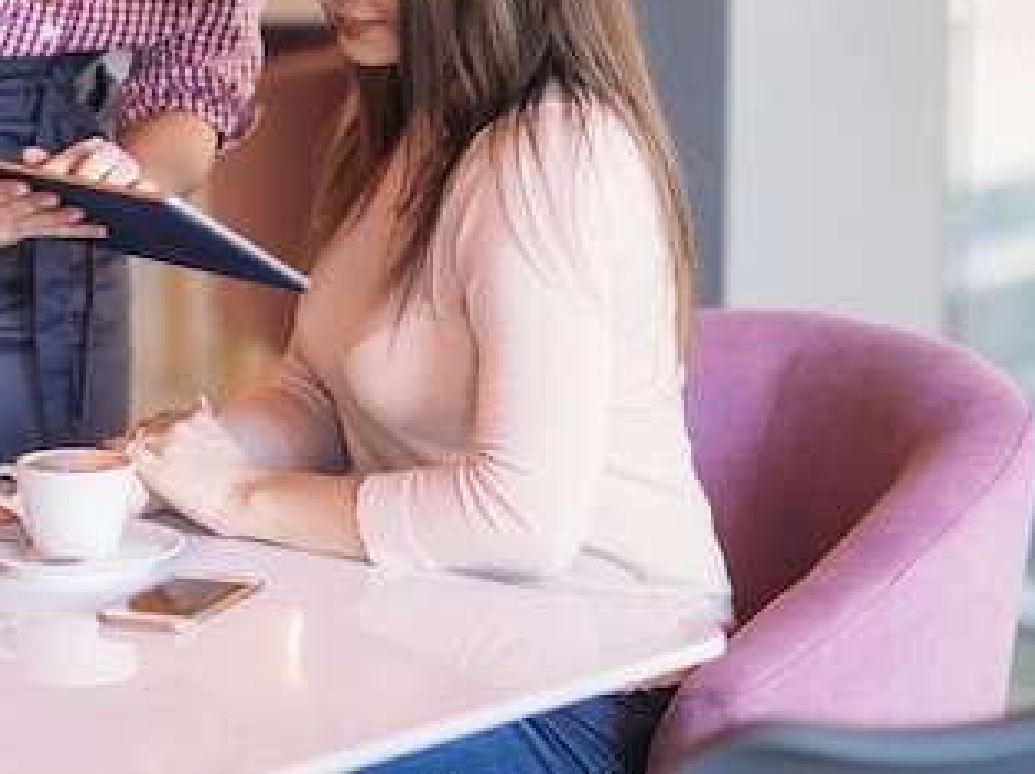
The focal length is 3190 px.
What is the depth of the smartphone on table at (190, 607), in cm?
226.0
